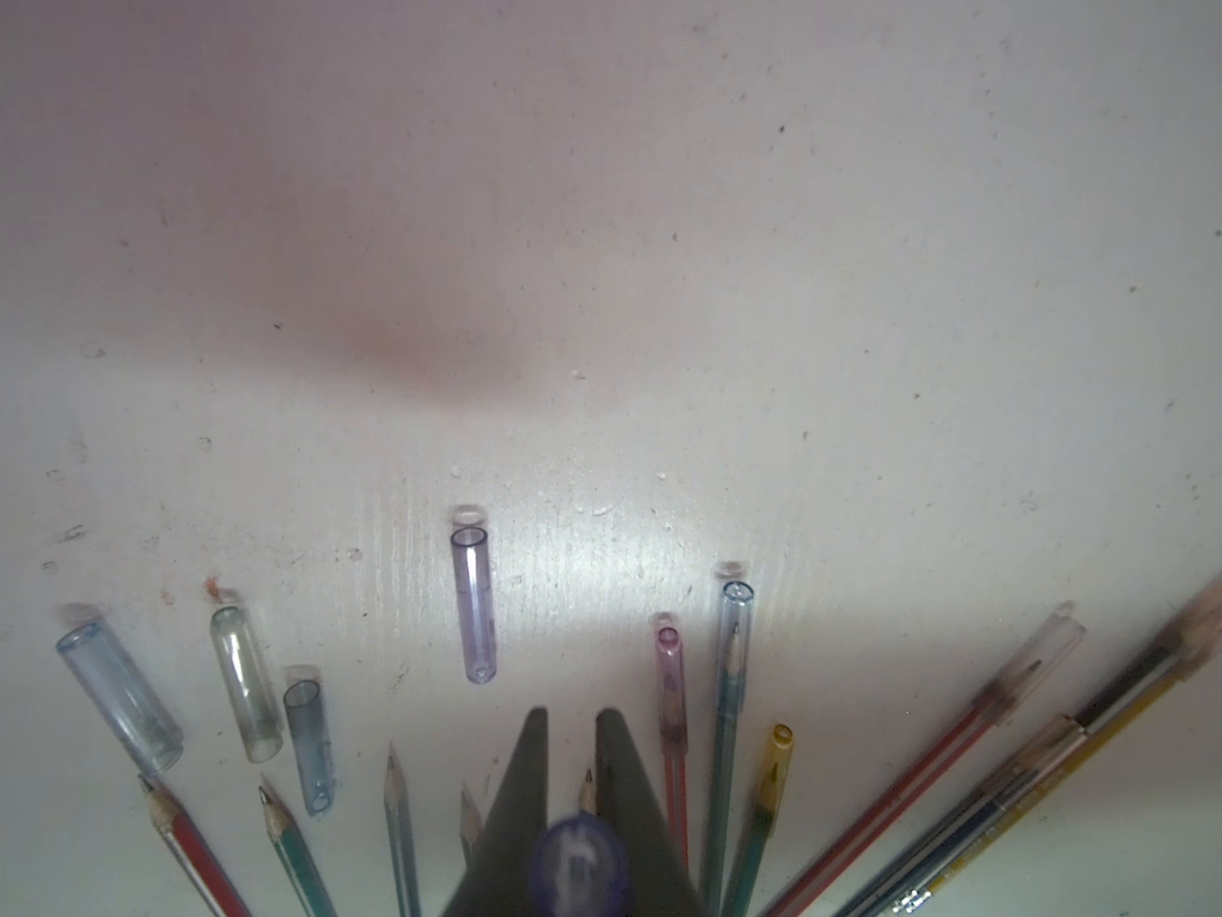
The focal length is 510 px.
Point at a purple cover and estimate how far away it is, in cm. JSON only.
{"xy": [581, 864], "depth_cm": 6.3}
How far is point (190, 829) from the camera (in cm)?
17.1
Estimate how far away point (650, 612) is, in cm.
16.8
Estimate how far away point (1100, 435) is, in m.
0.170
